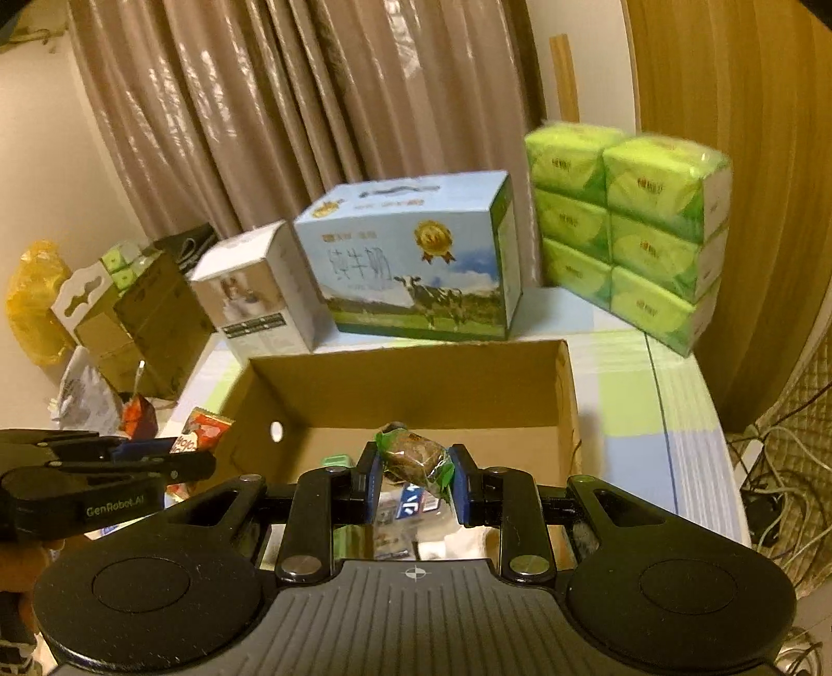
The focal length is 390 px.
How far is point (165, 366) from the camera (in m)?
1.095
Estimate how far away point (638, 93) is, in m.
0.346
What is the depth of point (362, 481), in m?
0.101
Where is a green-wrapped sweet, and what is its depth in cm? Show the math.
Position in the image: (415, 459)
Edge pixels: (407, 482), (425, 437)
Size in the image = √((425 − 407)² + (482 − 437)²) = 48 px
Real size ≈ 1.6 cm
Distance from the camera = focal length × real size ÷ size in the image = 390 × 1.6 ÷ 48 = 13.0 cm
